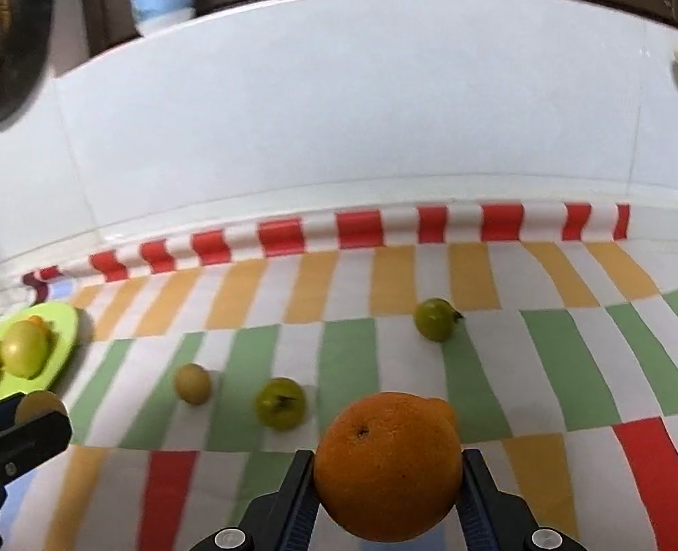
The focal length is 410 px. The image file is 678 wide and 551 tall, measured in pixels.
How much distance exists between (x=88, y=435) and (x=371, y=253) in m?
0.288

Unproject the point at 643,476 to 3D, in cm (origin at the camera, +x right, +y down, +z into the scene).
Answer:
(16.1, 10.1, 15.6)

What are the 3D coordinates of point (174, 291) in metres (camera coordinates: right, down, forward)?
(-0.162, 0.011, 0.386)

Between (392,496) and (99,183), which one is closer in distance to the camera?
(392,496)

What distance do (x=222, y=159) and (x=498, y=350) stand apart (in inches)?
11.95

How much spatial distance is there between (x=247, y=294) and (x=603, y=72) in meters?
0.396

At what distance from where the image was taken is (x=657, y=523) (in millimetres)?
130

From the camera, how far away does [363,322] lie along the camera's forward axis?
11.95 inches

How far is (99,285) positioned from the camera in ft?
1.436

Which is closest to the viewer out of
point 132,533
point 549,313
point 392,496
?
point 392,496

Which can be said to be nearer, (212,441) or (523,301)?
(212,441)

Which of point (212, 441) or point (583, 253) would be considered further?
point (583, 253)

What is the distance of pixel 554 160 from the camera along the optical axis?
1.185ft

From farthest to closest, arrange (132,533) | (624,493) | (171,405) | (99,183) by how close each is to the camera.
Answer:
(99,183)
(171,405)
(132,533)
(624,493)

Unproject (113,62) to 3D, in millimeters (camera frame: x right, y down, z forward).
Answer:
(-227, -220, 330)

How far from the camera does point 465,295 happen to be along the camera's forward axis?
0.315 meters

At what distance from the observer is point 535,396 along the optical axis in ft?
0.721

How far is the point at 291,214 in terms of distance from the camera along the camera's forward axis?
39.9 cm

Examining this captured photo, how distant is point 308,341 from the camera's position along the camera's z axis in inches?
11.54

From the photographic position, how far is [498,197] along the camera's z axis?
375 mm

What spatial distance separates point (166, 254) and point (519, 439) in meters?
0.372

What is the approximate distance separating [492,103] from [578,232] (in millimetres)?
154

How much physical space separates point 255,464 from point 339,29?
1.113 feet
